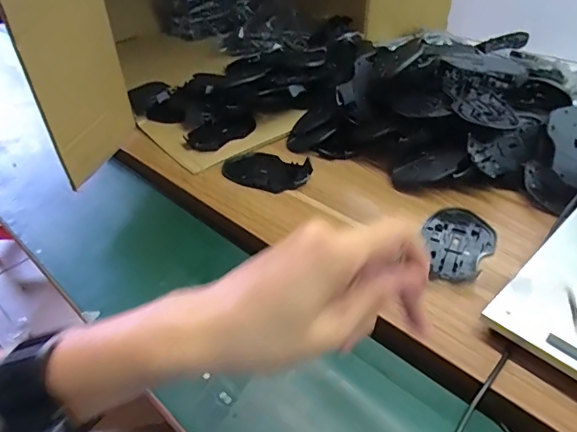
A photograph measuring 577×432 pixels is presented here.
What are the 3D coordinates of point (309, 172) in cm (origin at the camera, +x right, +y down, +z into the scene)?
(2.8, -5.5, 59.4)

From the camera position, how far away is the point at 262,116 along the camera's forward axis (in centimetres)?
69.2

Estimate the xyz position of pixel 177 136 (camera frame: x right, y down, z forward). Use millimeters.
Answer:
(-163, -117, 675)

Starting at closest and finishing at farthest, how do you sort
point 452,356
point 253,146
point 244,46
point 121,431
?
point 452,356, point 253,146, point 244,46, point 121,431

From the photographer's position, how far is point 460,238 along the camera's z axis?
49.4 centimetres

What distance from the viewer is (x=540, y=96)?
0.648 metres

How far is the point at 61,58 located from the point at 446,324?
1.481ft

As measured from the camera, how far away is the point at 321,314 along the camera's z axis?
24.6 cm

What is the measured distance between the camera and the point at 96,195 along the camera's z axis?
60.2 cm

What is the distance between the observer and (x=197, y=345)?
248 mm

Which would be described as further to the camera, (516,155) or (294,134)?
(294,134)

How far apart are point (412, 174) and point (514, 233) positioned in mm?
134

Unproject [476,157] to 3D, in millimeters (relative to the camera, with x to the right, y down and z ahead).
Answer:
(222, -69, 543)

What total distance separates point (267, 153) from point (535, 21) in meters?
0.680

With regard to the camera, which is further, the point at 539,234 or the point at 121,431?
the point at 121,431

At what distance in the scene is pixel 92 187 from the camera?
0.605 meters

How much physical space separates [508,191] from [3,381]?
54.0 cm

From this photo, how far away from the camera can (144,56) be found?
1077 millimetres

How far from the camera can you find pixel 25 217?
0.606 metres

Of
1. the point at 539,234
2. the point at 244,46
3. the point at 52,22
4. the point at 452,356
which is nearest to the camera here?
the point at 452,356

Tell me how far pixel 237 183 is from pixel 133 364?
35.5 cm

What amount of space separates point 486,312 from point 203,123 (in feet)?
1.501
